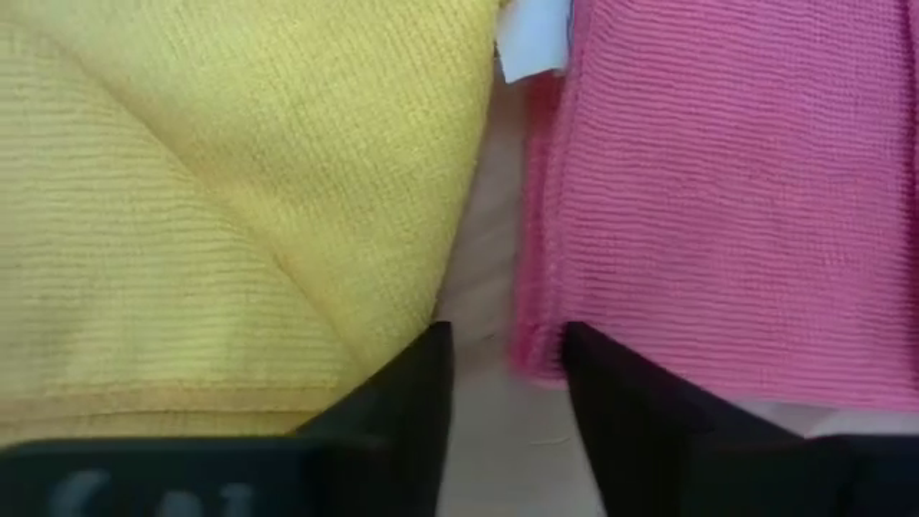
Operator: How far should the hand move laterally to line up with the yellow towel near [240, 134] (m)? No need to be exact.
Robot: 0.05 metres to the left or so.
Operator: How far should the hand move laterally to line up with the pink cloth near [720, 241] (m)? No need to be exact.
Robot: 0.05 metres to the right or so.
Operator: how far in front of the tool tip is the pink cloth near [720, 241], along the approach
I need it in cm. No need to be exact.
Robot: About 1 centimetre.
